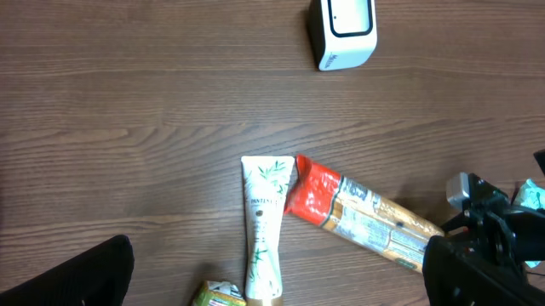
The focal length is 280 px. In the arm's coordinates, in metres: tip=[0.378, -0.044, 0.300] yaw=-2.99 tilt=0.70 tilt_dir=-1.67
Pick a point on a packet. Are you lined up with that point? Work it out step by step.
Packet: pixel (329, 200)
Where the gripper would land if lowered vertically: (227, 224)
Offset right in the image ≈ 0.139 m
Offset up in the image ≈ 0.034 m
Image right, in the arm's axes = (cos(yaw), sin(yaw)) = (cos(-2.99), sin(-2.99)) = (-0.989, -0.151)
Image up, in the arm's axes = (-sin(yaw), cos(yaw)) = (0.151, -0.989)
Move = offset right * image right + offset up * image up = 0.139 * (-0.989, -0.151) + 0.034 * (0.151, -0.989) = (-0.132, -0.055) m
Target = tip + move = (0.378, -0.044) + (-0.132, -0.055) = (0.246, -0.099) m
Distance to move = sqrt((-0.132)^2 + (-0.055)^2) = 0.143 m
Lined up (within 0.02 m)? 0.143 >= 0.02, so no
